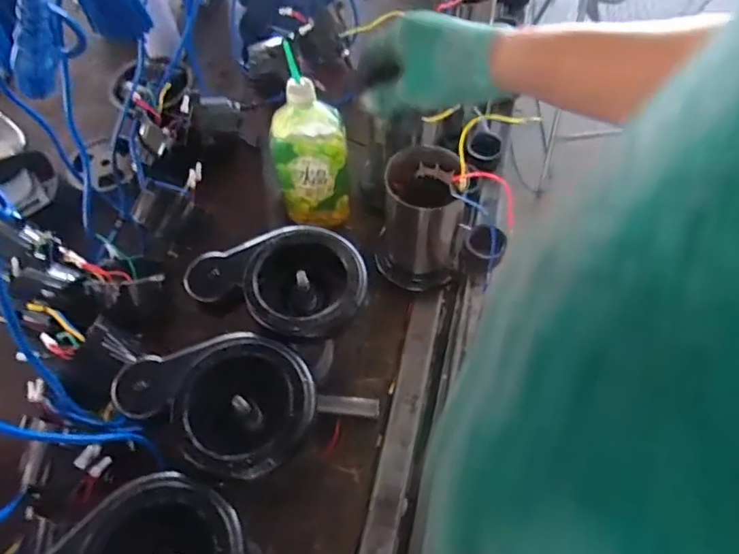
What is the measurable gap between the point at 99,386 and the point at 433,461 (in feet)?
1.223

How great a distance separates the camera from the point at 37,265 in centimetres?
61.5

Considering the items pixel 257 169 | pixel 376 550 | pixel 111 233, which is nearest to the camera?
pixel 376 550

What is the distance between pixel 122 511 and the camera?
387 millimetres

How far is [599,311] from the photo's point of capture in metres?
0.619

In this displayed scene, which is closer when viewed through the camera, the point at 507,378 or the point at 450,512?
the point at 450,512

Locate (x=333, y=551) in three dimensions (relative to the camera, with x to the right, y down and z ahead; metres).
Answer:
(-0.038, 0.284, 0.529)

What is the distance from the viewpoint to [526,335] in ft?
2.084

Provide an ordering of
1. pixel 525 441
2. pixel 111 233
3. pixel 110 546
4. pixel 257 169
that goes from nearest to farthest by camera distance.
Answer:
1. pixel 110 546
2. pixel 525 441
3. pixel 111 233
4. pixel 257 169

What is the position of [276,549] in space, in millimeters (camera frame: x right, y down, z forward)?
(-95, 280, 525)

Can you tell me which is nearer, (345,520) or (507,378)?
(345,520)

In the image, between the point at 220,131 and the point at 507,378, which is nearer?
the point at 507,378

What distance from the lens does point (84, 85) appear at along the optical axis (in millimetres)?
861

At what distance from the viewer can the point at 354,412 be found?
1.918ft

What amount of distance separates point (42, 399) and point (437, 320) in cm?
44.4

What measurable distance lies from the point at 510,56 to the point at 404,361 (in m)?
0.369

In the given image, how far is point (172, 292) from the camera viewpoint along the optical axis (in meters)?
0.696

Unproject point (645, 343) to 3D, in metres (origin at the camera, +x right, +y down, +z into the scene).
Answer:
(0.321, 0.077, 0.595)

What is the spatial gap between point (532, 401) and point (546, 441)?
0.047 m

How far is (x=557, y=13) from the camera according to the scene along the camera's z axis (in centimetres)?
202.2

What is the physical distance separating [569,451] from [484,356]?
0.140 m

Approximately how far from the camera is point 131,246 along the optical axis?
0.724 m

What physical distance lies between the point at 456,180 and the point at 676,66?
0.733 ft
